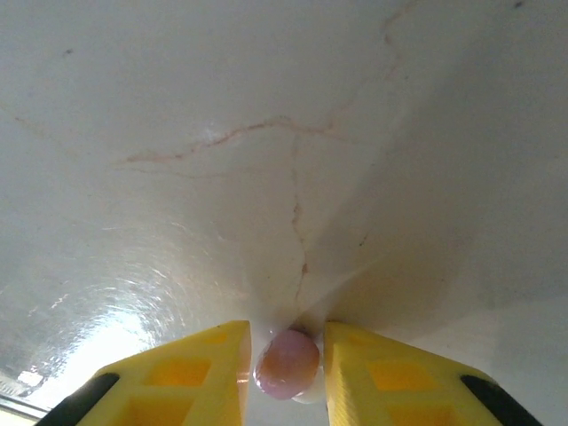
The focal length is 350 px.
Operator: How much jaw opening does the pink earbud require? [cm] Digits only.
Robot: 1.6
Operator: I'd like the distance from the camera to the table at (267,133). [cm] Digits only.
Robot: 5.9
Operator: Need depth of the pink earbud from the camera. [cm] Digits only.
Robot: 8.8
